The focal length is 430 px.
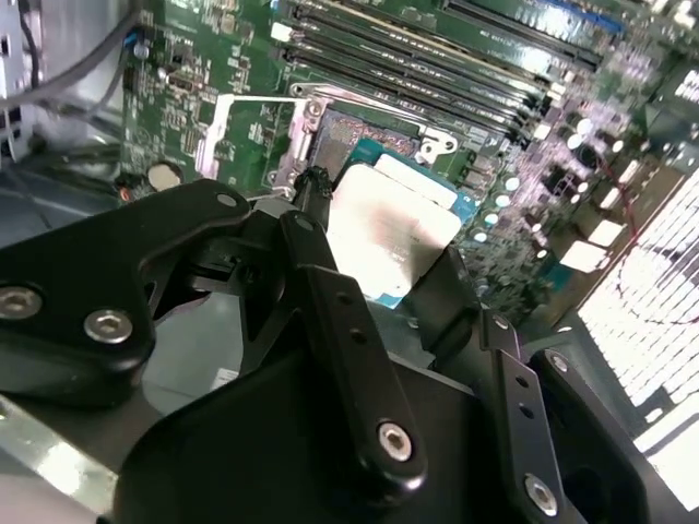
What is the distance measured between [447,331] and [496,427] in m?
0.054

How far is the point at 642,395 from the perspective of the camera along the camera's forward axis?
8.53 inches

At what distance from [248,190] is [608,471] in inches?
9.60

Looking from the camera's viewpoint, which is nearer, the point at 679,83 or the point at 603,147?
the point at 679,83

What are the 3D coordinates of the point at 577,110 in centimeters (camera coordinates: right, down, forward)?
(13.2, -8.5, 24.7)

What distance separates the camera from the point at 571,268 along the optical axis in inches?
11.44

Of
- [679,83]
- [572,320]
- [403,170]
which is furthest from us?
[572,320]

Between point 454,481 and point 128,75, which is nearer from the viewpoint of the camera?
point 454,481

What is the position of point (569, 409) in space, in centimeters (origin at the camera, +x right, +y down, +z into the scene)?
(5.4, 3.7, 10.4)

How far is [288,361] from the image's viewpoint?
7.8 centimetres

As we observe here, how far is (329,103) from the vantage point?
247 millimetres

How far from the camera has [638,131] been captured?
252 mm

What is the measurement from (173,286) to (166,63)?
19.0 cm

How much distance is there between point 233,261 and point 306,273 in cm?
2.5

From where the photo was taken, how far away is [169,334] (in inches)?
9.14

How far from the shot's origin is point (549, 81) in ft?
0.779

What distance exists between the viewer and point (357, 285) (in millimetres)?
96

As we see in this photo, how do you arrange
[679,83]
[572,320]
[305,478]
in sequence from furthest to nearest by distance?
[572,320] > [679,83] > [305,478]

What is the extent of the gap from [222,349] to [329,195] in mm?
136

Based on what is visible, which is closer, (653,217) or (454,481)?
(454,481)

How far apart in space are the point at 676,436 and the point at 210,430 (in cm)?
22.1

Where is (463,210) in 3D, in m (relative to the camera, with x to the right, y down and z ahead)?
(0.041, -0.017, 0.152)

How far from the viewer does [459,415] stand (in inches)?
3.39
